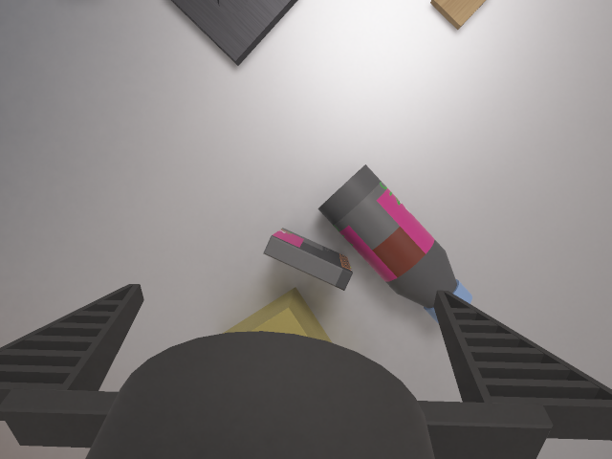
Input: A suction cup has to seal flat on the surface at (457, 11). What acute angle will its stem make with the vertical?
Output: 0 degrees
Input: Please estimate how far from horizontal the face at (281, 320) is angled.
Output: 1 degree
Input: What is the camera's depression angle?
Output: 85 degrees
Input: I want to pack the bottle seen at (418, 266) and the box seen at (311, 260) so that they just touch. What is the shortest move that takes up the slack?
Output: 1cm
